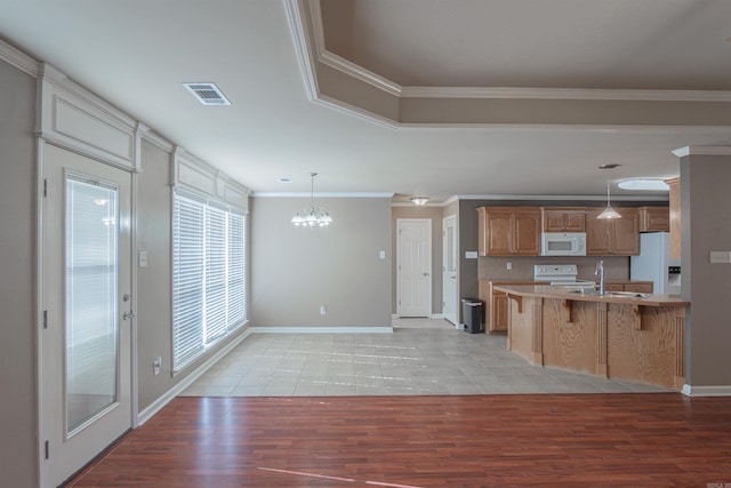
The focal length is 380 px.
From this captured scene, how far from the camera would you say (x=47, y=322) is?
2.15 metres

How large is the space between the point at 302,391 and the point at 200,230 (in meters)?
2.18

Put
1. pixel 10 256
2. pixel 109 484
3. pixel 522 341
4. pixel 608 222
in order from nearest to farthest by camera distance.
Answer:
1. pixel 10 256
2. pixel 109 484
3. pixel 522 341
4. pixel 608 222

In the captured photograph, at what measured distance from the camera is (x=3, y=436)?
72.6 inches

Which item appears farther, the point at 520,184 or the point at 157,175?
the point at 520,184

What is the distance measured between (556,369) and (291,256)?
170 inches

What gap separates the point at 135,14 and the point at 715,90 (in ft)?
13.4

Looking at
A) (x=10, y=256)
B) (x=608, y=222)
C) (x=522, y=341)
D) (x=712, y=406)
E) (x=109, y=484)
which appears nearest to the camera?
(x=10, y=256)

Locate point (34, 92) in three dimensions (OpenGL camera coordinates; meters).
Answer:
(-1.80, 0.83, -2.06)

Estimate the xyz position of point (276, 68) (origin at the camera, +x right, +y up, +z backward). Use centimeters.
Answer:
(-49, 97, -209)

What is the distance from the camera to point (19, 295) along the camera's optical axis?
1976mm

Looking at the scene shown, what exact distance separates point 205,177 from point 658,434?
495 centimetres

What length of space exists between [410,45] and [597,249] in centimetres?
579

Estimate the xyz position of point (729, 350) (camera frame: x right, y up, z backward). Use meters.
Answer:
(3.60, -1.05, -3.74)

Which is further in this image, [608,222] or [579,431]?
[608,222]

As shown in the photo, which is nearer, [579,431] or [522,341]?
[579,431]

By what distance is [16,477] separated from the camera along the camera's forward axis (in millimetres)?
1922

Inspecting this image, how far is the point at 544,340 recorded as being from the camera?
15.3ft

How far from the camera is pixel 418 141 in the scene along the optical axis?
3387 mm

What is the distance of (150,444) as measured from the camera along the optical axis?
2814 millimetres

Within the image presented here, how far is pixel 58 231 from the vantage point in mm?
2246

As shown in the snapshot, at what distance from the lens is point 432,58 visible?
8.52 ft

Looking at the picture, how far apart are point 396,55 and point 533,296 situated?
135 inches
